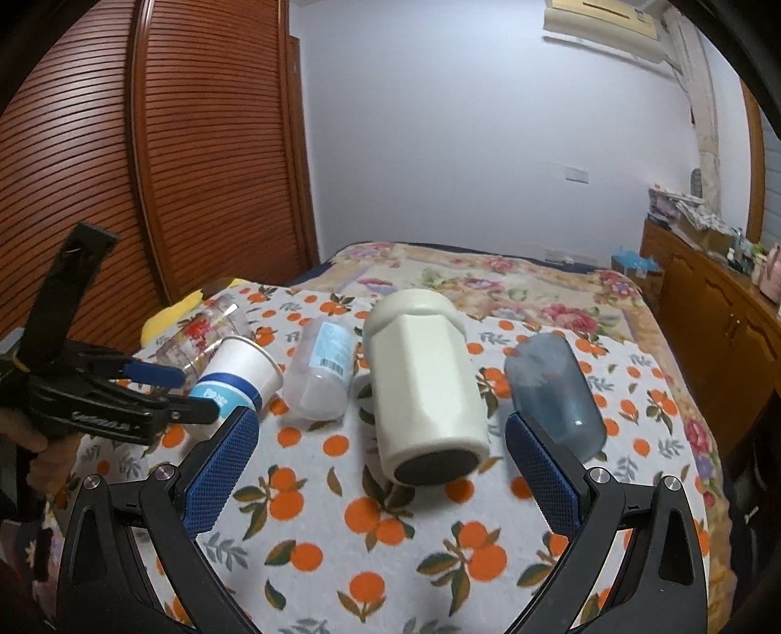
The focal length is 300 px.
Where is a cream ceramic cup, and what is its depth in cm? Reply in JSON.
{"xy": [419, 386], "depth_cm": 17.7}
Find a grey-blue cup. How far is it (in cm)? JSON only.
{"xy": [556, 390], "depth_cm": 18.3}
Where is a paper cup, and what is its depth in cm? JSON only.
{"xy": [239, 376], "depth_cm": 21.5}
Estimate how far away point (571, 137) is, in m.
1.40
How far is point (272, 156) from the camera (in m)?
1.02
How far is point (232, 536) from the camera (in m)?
0.15
